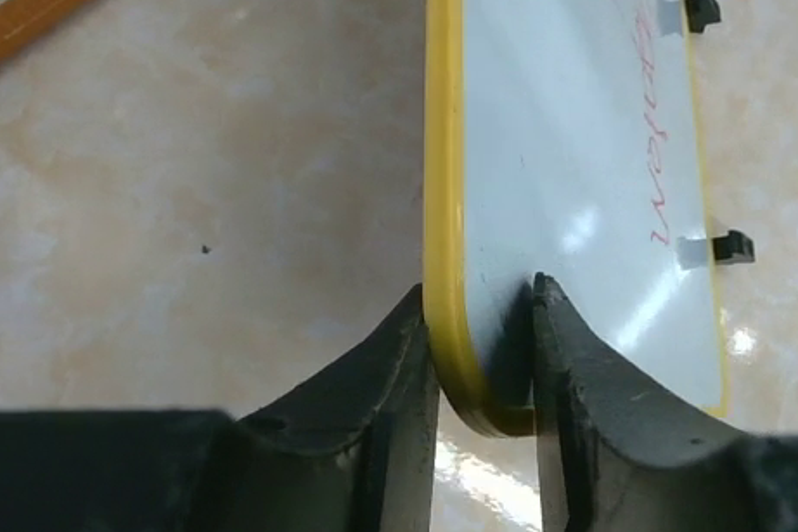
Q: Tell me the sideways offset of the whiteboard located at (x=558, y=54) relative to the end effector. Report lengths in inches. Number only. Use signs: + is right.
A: 0.8
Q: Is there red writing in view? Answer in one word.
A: Yes
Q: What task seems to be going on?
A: Gripping a small whiteboard
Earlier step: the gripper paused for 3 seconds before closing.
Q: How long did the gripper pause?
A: 3 seconds
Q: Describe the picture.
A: Two dark gripper fingers are at the edge of a yellow-framed whiteboard with red writing and black clips, above a shiny beige marbled floor.
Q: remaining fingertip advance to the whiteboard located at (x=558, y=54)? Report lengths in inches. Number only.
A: 3.0
